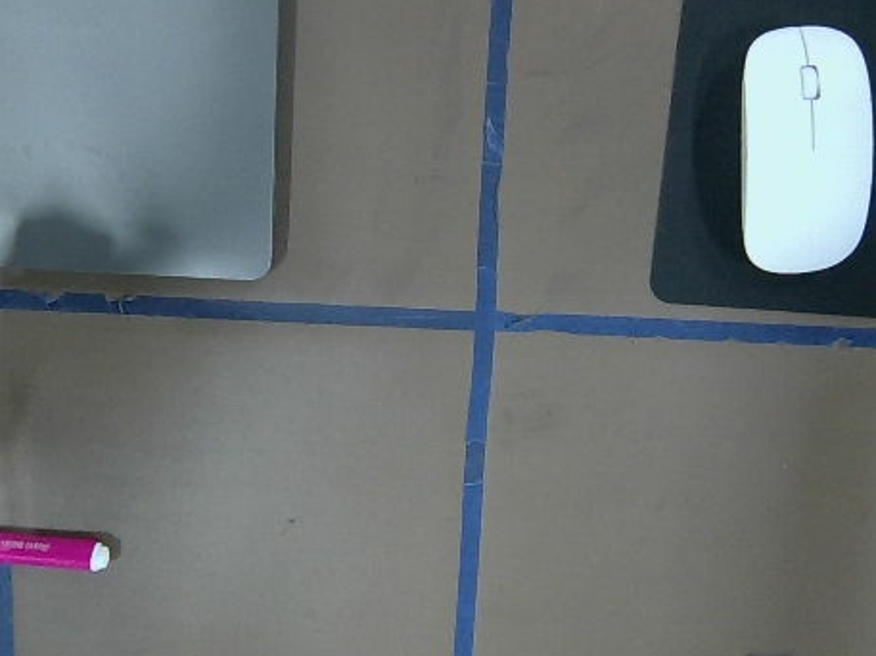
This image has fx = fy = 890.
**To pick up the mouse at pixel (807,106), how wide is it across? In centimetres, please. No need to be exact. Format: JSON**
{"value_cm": 6}

